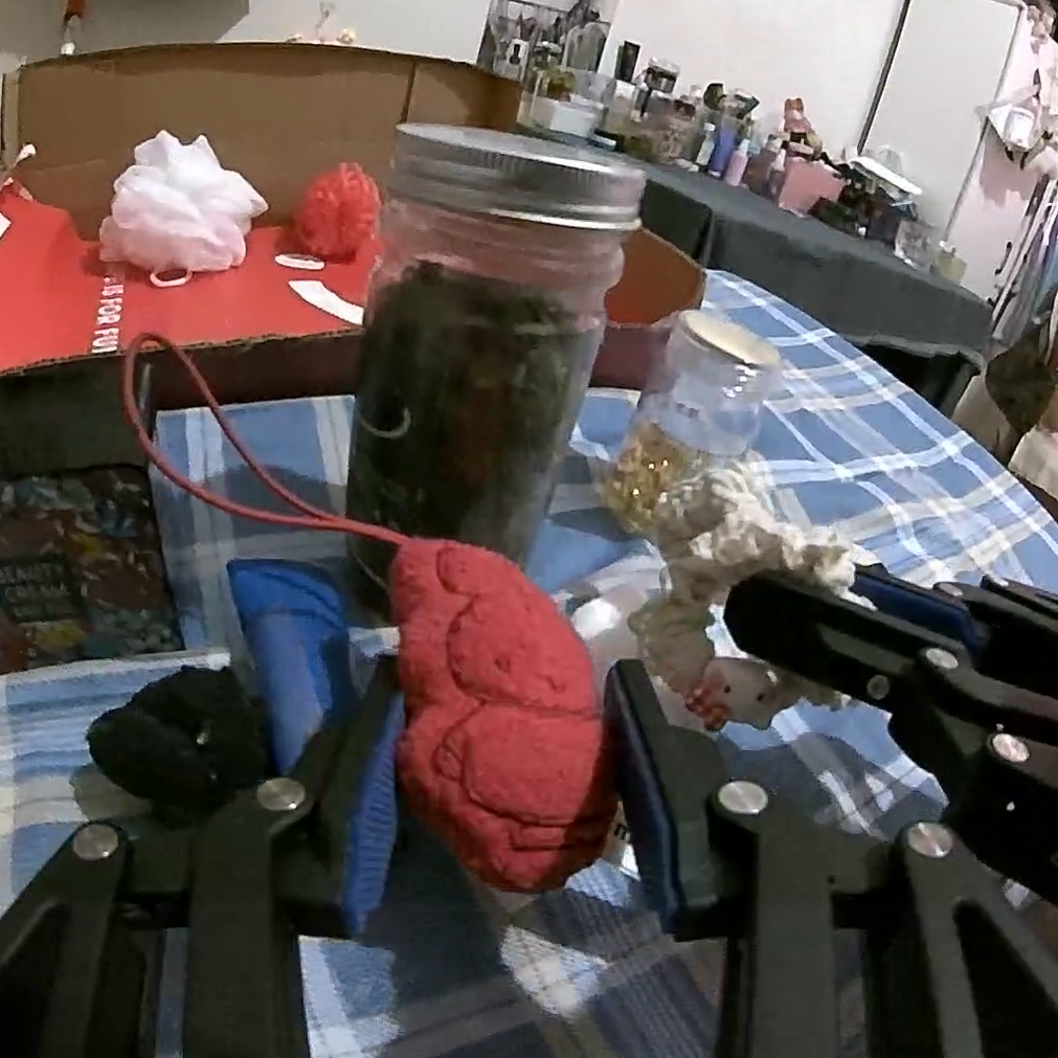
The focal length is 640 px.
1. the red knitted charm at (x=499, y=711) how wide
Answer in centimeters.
About 3.3 centimeters.
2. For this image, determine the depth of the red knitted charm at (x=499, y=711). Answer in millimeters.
About 99 millimeters.
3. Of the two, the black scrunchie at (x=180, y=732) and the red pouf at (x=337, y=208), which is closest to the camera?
The black scrunchie.
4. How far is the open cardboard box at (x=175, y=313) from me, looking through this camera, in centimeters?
About 28.4 centimeters.
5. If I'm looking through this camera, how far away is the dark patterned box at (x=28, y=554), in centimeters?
About 11.0 centimeters.
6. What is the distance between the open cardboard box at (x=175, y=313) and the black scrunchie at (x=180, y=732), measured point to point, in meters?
About 0.253 meters.
